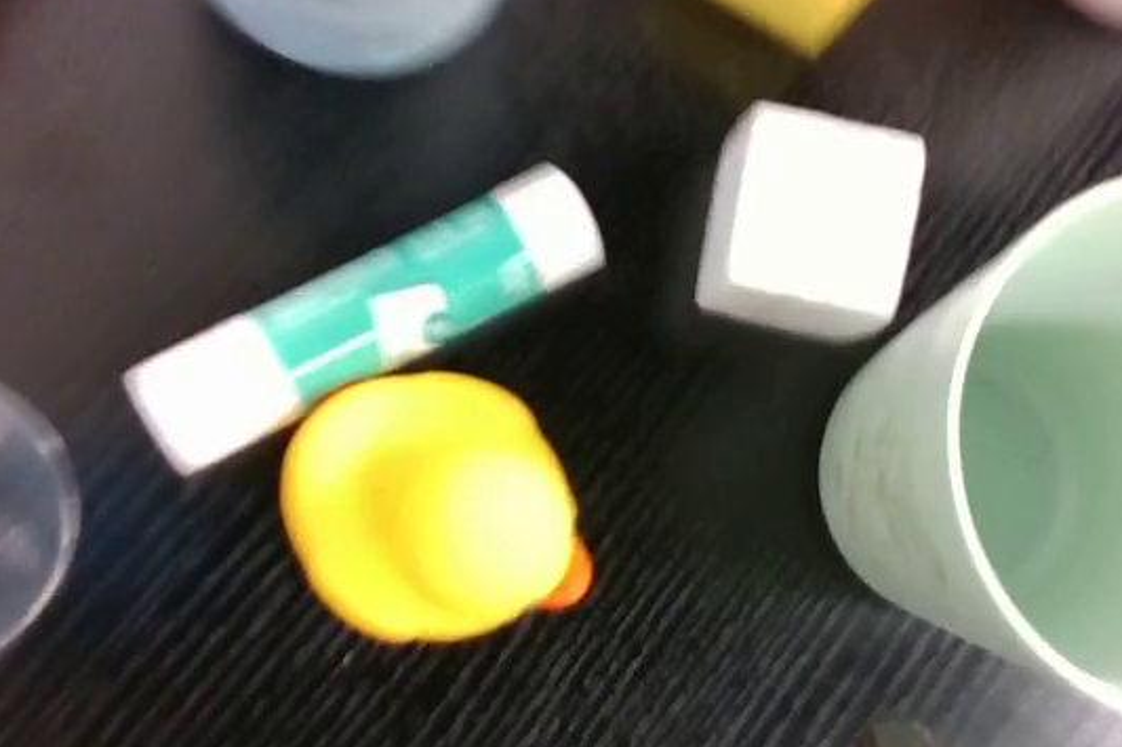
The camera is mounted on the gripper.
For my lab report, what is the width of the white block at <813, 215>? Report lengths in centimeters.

About 3.7 centimeters

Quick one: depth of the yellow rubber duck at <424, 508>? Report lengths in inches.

About 8.0 inches

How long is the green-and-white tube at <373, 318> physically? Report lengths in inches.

About 3.4 inches

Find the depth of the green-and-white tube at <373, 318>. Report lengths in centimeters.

About 22.6 centimeters

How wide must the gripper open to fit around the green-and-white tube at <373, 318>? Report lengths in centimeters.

About 2.0 centimeters

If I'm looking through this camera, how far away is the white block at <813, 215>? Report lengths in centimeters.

About 23.0 centimeters

